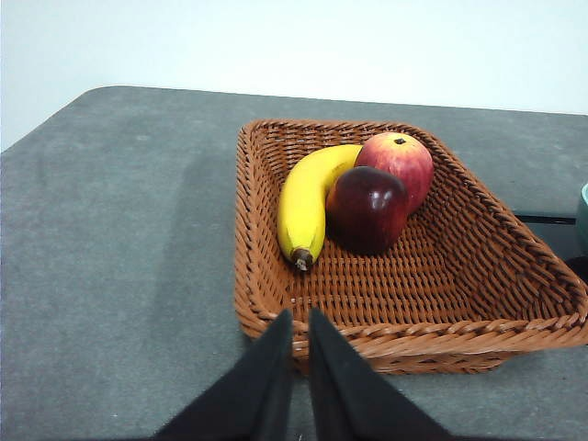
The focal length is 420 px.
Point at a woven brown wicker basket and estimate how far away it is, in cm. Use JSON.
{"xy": [469, 293], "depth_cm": 30.0}
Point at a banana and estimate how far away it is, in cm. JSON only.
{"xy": [313, 175], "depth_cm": 35.6}
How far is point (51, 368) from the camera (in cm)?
24.0
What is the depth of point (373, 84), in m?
0.719
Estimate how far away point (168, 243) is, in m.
0.346
